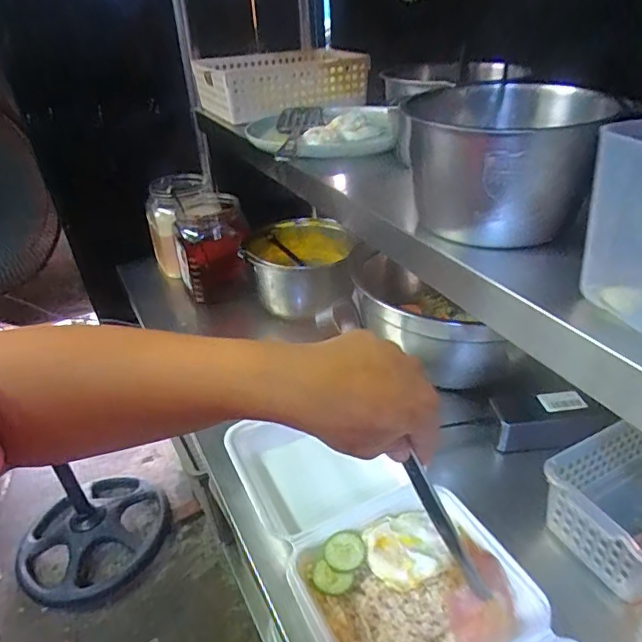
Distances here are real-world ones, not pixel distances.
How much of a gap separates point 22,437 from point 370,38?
1134 mm

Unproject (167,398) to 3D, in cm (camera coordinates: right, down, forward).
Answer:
(-8.7, 4.4, 28.4)

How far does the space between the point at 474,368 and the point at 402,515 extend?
23.3 cm

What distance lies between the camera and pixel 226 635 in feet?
3.902

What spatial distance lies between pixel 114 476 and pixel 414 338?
1235 mm

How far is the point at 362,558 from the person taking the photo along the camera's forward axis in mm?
464

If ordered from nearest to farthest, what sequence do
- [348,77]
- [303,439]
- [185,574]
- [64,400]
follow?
1. [64,400]
2. [303,439]
3. [348,77]
4. [185,574]

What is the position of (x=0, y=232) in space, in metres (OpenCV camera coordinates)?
(-0.642, -0.178, 1.001)

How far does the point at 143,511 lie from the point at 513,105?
1424 millimetres

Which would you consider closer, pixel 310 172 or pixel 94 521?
pixel 310 172

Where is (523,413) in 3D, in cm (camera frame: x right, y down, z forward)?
(25.0, 11.5, 61.8)

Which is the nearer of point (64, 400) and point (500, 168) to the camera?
point (64, 400)

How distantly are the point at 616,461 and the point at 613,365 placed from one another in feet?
1.002

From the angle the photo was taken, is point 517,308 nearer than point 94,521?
Yes

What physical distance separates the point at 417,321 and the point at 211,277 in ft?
1.422

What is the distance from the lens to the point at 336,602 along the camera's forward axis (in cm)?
44.4

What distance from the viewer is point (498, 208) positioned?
1.311 ft

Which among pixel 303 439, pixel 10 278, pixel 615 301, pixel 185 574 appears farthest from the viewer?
pixel 185 574

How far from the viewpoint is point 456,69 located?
0.650 m

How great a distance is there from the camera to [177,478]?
1.539 metres

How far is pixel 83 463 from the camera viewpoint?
5.215ft

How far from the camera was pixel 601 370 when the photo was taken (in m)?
0.325

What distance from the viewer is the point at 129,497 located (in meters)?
1.457
